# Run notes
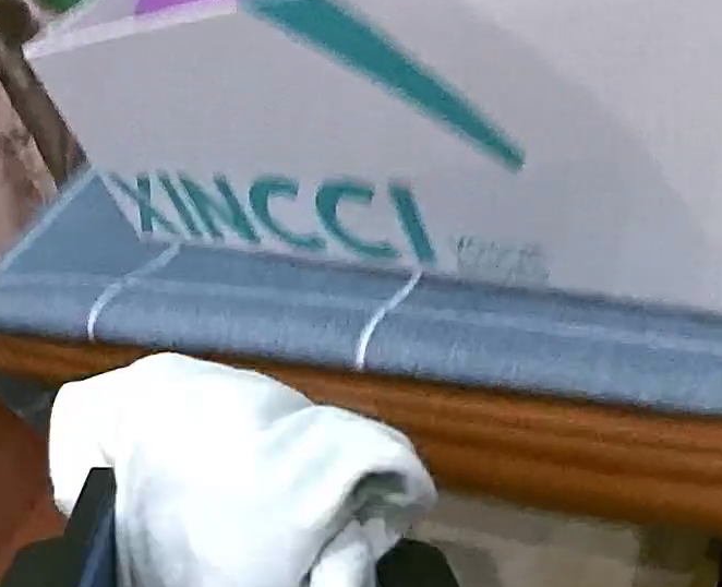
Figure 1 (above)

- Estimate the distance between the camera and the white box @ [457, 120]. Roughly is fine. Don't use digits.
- seven inches
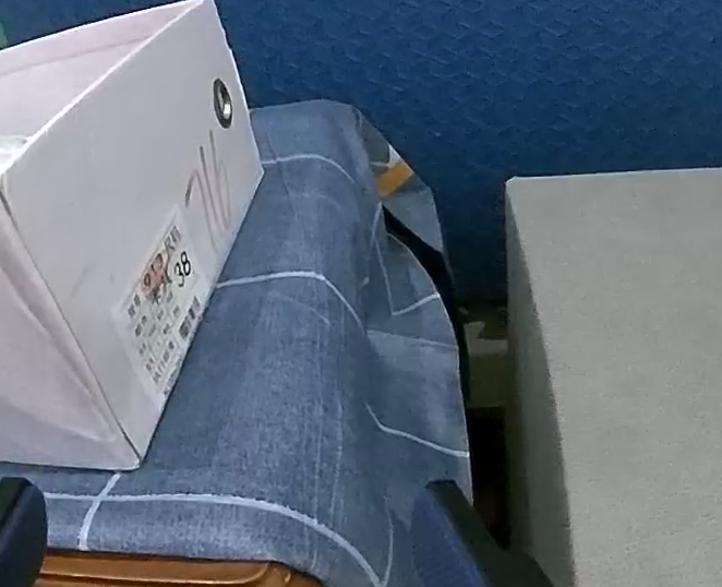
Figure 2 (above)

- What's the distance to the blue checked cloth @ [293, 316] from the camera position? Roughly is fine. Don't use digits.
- eleven inches
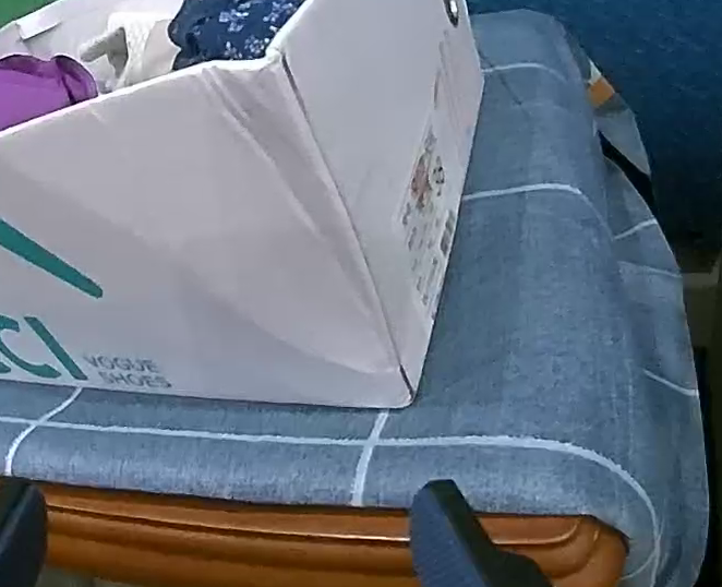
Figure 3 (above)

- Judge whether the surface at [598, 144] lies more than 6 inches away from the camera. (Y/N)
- Y
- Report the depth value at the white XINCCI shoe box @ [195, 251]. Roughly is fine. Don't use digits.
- seven inches
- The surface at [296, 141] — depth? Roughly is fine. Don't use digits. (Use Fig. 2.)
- seventeen inches
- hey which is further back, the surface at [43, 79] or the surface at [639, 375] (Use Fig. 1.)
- the surface at [43, 79]
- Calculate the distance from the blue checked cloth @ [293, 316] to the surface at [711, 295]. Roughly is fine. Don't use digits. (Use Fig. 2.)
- eight inches
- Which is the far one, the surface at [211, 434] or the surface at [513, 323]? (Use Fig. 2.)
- the surface at [513, 323]
